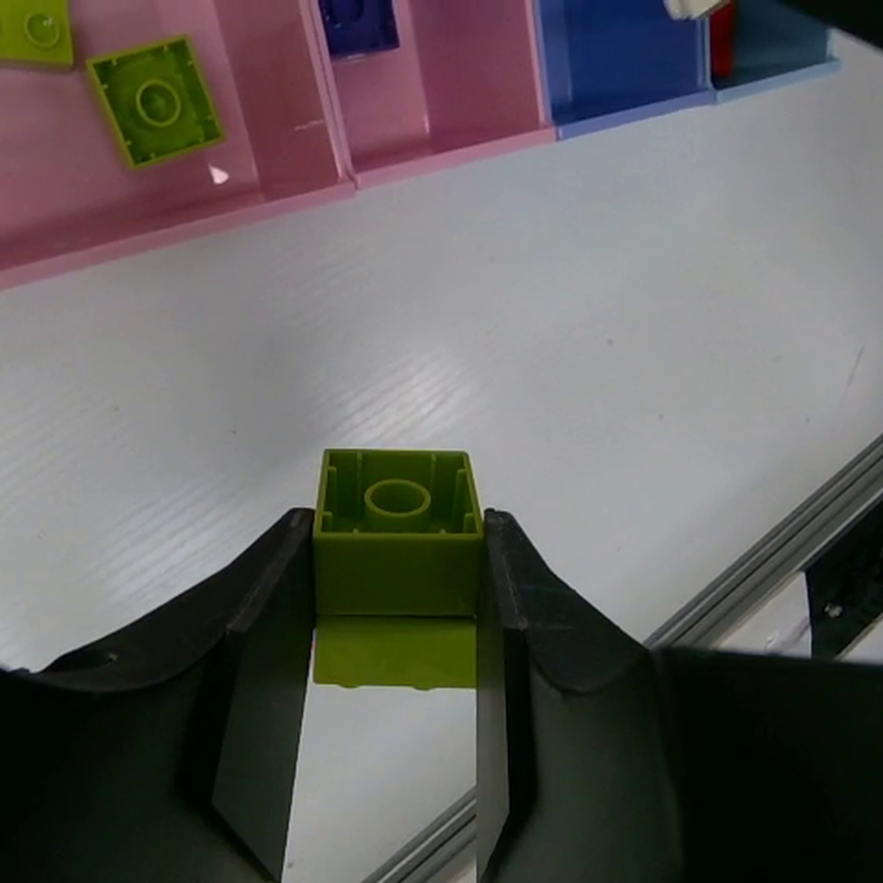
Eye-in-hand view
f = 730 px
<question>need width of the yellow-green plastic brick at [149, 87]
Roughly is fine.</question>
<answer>Approximately 32mm</answer>
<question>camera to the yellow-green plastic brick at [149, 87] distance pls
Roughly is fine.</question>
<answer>Approximately 221mm</answer>
